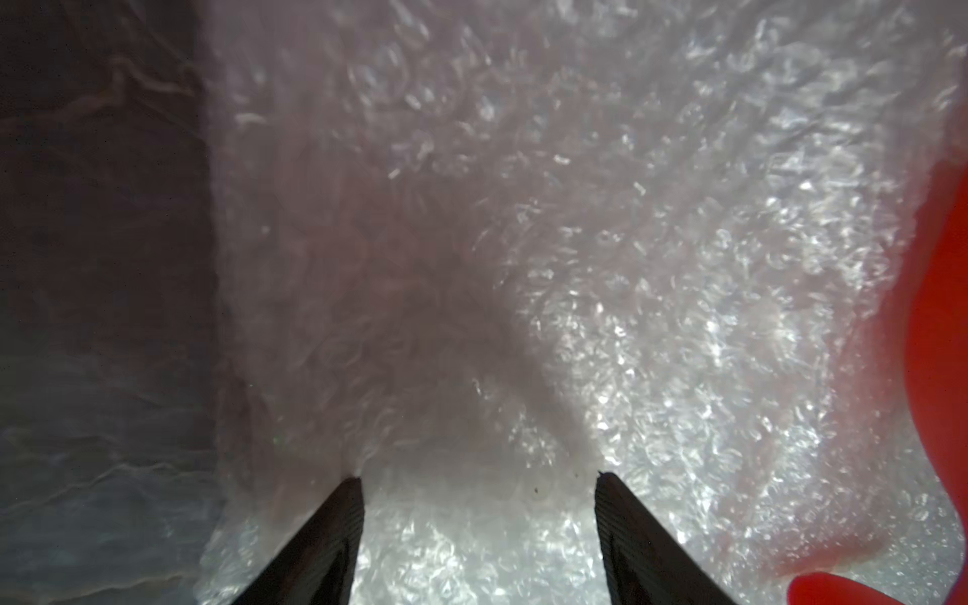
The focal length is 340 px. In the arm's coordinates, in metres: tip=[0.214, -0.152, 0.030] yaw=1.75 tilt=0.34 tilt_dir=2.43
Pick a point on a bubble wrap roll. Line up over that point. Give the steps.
Bubble wrap roll: pixel (566, 217)
Going straight down, the gripper lands at: (468, 455)
Gap right in the image ≈ 0.024 m
Gap up in the image ≈ 0.070 m
Image right, in the arm's axes = (cos(yaw), sin(yaw)) = (cos(1.75), sin(1.75)) = (-0.178, 0.984)
Image up, in the arm's axes = (-sin(yaw), cos(yaw)) = (-0.984, -0.178)
Move = gap right * image right + gap up * image up = 0.024 * (-0.178, 0.984) + 0.070 * (-0.984, -0.178) = (-0.073, 0.011) m
Goal = tip + move = (0.214, -0.152) + (-0.073, 0.011) = (0.141, -0.141) m
Length of the move = sqrt((-0.073)^2 + 0.011^2) = 0.074 m
Lined up before moving (within 0.02 m)? 0.074 >= 0.02, so no
